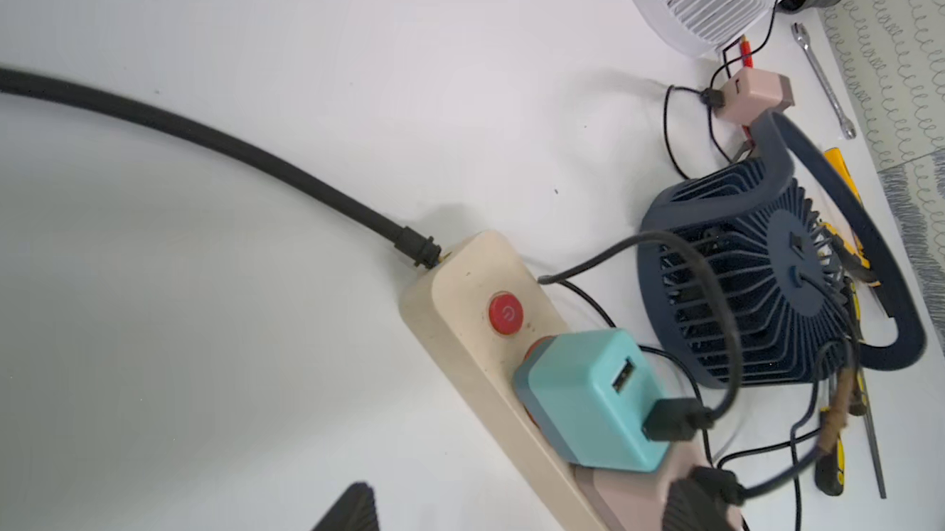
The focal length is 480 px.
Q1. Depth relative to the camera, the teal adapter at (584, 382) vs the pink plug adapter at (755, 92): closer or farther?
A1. Closer.

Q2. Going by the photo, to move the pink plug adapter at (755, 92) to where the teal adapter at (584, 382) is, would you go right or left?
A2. Left.

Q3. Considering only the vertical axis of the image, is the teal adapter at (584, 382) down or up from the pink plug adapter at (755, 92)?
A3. Down.

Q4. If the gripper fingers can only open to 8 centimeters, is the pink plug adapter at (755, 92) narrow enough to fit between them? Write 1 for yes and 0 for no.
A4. 1

